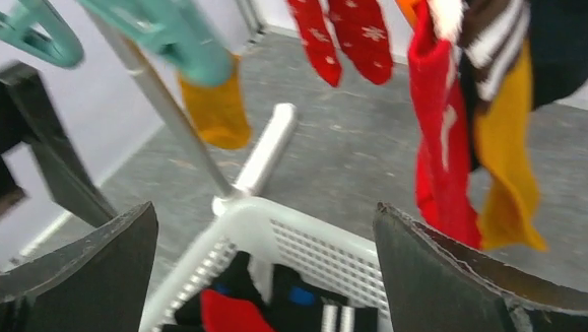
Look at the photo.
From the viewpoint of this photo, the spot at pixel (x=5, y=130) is 25 cm away.
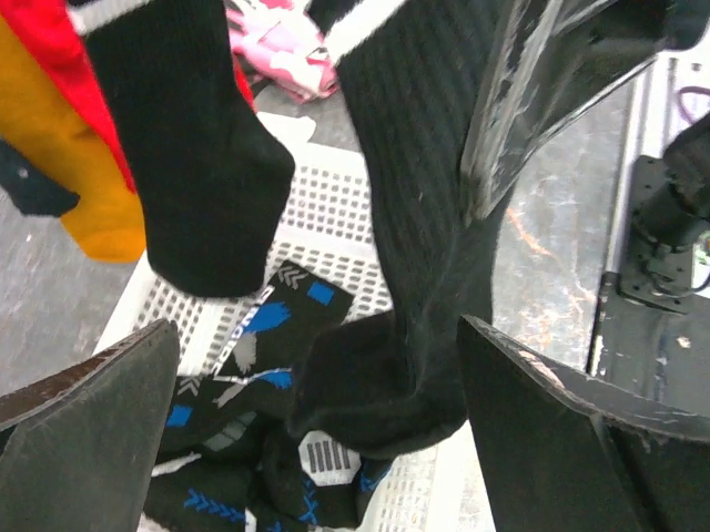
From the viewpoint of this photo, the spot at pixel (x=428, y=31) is 9 cm away.
